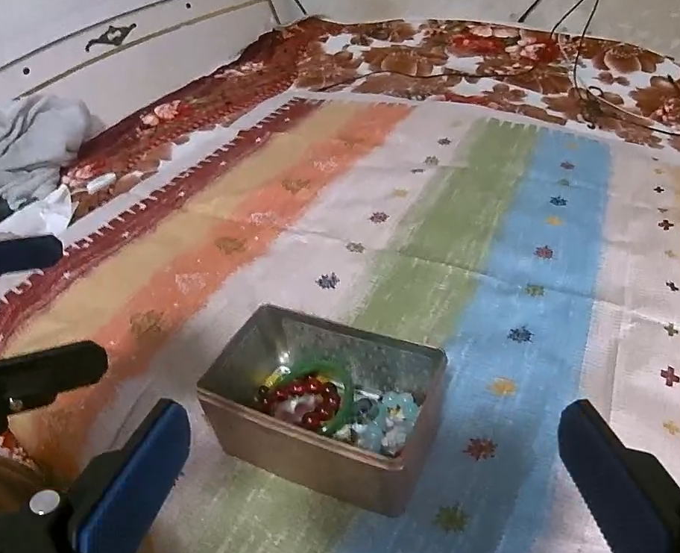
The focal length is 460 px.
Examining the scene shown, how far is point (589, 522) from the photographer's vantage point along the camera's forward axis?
0.751 ft

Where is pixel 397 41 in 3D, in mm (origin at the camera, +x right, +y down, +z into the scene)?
(138, -598, 1051)

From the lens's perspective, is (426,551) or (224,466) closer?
(426,551)

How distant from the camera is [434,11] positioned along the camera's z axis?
109.0cm

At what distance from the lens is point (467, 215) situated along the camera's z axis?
1.674 ft

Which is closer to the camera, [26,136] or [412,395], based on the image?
[412,395]

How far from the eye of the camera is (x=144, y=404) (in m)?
0.342

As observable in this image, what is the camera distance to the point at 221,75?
1.059 metres

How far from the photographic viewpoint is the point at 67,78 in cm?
83.7

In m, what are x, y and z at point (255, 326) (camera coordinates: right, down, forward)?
(-0.063, 0.037, 0.334)

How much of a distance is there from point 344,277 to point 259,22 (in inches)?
44.49

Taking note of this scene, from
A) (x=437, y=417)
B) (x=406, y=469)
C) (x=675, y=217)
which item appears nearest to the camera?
(x=406, y=469)

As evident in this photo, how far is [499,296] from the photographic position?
405 millimetres

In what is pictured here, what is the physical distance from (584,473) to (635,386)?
28.4 cm

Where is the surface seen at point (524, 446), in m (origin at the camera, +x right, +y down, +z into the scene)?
(0.126, 0.118, 0.284)

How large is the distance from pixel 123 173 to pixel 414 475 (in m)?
0.671

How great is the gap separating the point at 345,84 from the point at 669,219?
69.6 centimetres

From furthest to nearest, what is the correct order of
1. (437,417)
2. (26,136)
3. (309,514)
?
(26,136)
(437,417)
(309,514)

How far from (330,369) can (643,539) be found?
29.0 centimetres

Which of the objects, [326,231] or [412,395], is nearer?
[412,395]

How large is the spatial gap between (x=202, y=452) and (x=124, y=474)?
25.6cm

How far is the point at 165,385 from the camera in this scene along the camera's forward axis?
0.358m

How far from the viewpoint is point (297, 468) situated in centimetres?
27.0
